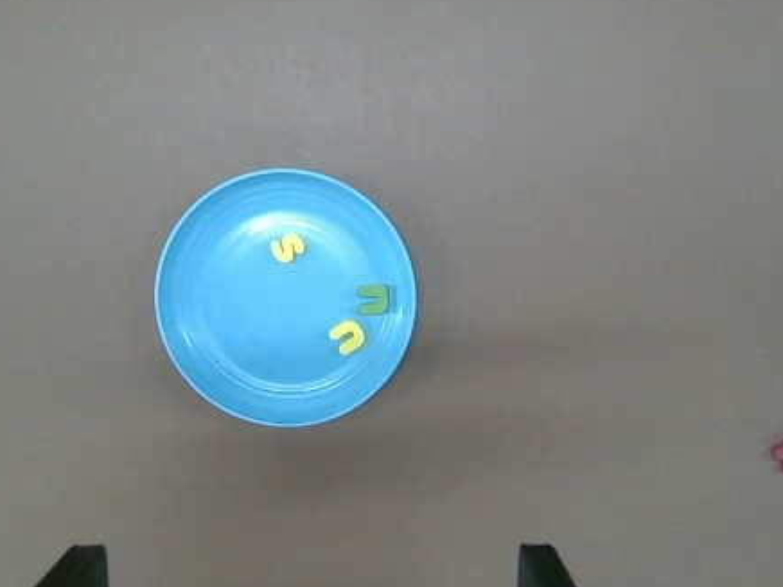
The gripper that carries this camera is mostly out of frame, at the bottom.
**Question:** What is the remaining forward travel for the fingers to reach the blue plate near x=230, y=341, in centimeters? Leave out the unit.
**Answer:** 38

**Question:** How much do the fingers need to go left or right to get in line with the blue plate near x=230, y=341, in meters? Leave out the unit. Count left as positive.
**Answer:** 0.09

